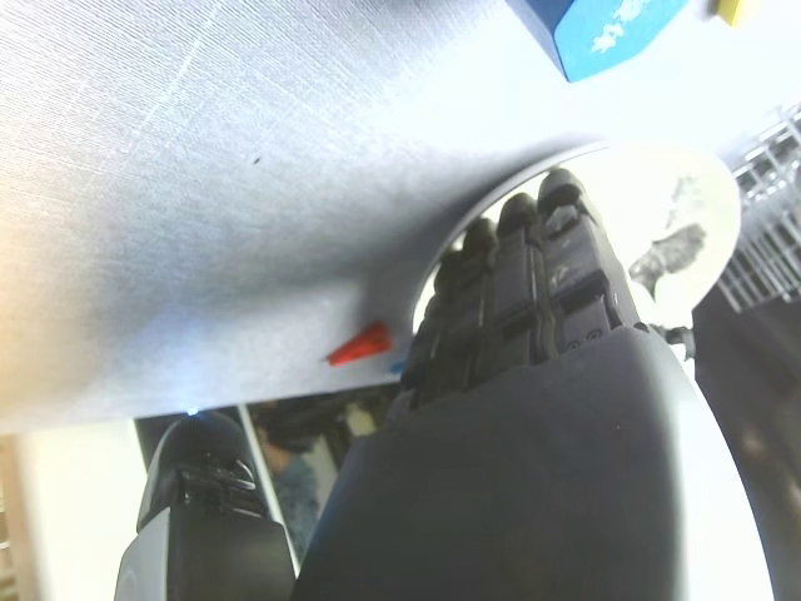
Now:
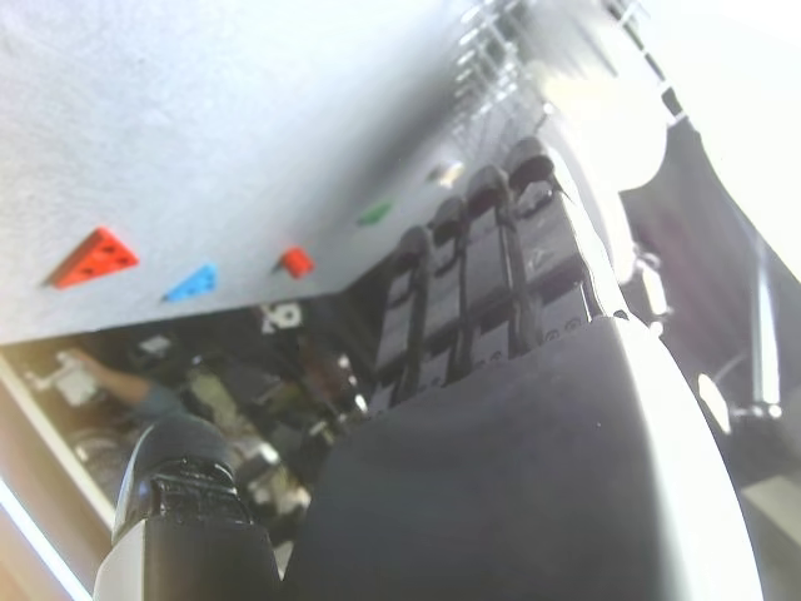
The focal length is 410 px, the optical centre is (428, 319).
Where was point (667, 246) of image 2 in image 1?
out of view
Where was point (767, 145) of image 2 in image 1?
out of view
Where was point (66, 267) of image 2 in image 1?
[343, 349]
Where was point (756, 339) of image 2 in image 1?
out of view
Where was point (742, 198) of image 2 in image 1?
out of view
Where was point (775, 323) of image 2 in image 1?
out of view
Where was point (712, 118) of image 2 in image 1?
out of view
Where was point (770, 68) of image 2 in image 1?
out of view
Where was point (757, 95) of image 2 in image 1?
out of view
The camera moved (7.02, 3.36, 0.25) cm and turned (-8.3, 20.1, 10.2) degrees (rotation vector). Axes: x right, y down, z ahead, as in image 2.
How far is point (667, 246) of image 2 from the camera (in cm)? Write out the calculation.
In image 1: out of view, so can't triangulate
Depth by eye ≈ 91.6 cm
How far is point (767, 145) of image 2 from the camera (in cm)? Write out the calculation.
In image 1: out of view, so can't triangulate
Depth by eye ≈ 40.8 cm
